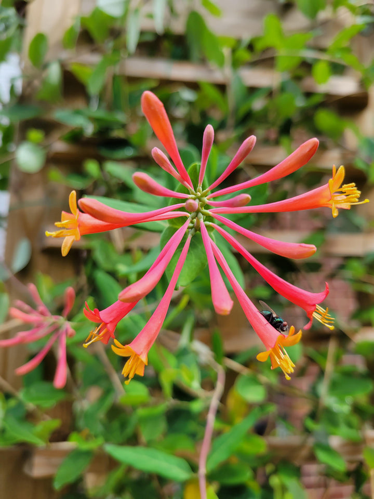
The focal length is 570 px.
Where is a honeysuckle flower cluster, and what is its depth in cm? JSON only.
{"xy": [200, 221], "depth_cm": 15.8}
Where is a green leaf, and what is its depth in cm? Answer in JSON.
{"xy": [151, 461], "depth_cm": 22.9}
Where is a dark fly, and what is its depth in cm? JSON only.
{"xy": [274, 318], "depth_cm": 17.7}
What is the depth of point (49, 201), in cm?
33.1
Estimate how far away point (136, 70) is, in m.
0.339
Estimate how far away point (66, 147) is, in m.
0.331
